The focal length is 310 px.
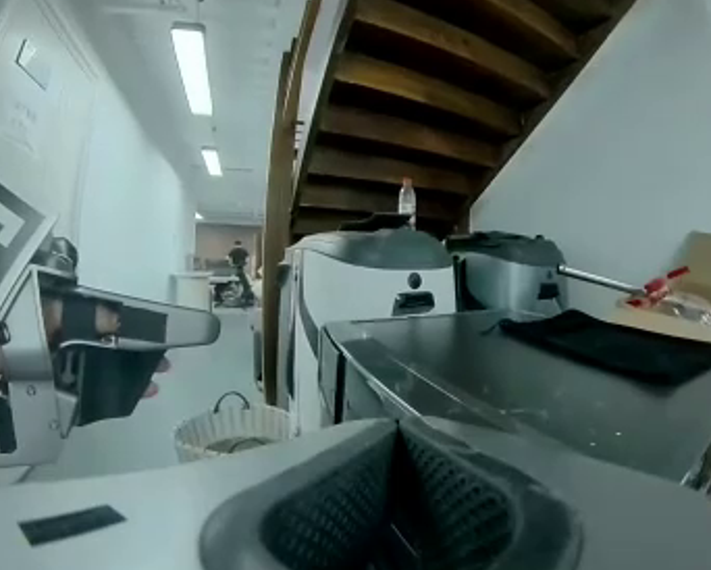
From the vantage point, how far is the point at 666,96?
858mm

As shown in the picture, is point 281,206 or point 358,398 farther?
point 281,206

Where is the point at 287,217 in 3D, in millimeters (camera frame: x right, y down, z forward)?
(-417, -407, 1895)

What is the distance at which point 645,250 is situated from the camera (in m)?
1.079

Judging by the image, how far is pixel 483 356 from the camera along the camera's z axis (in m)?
0.412

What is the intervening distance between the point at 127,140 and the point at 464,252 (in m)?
2.934

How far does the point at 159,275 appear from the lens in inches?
143.46

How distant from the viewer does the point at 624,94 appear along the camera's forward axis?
1028 millimetres

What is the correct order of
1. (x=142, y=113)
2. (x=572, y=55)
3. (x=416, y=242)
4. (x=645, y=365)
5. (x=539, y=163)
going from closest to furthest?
(x=645, y=365) → (x=416, y=242) → (x=572, y=55) → (x=539, y=163) → (x=142, y=113)

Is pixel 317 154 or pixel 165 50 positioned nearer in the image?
pixel 317 154

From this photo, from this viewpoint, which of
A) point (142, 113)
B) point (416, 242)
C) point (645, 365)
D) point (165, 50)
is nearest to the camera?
point (645, 365)

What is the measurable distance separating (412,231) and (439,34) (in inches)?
37.03

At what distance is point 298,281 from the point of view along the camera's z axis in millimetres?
1122

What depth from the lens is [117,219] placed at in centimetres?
241.0

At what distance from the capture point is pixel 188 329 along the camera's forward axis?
19.6cm

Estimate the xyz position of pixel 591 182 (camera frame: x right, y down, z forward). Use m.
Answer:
(1.193, -0.518, 1.280)

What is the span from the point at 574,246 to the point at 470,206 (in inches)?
33.73

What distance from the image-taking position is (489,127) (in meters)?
1.582

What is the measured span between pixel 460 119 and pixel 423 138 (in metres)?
0.235

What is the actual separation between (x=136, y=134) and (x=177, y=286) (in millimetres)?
2076

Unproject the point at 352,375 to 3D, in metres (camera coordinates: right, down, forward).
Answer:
(-0.006, 0.121, 0.419)

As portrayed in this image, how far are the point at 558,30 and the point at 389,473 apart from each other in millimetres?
1896

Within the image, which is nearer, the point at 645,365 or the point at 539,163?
the point at 645,365
